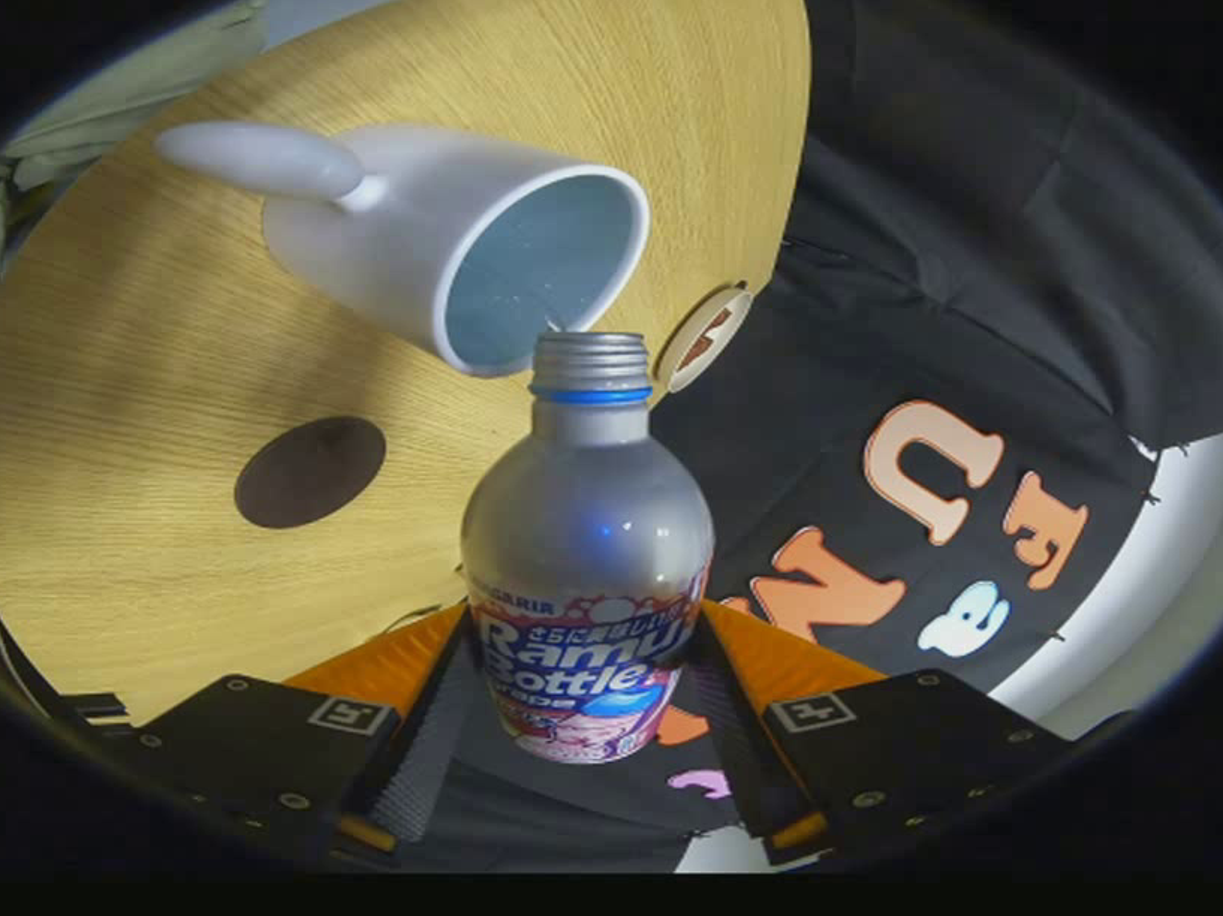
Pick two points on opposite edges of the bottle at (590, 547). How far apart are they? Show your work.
True span ≈ 6.0 cm
Endpoints: (461, 547), (711, 547)
Span in the image = 711 − 461 = 250 px
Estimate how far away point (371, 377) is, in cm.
21.5
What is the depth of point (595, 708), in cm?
11.1
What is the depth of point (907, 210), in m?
0.55
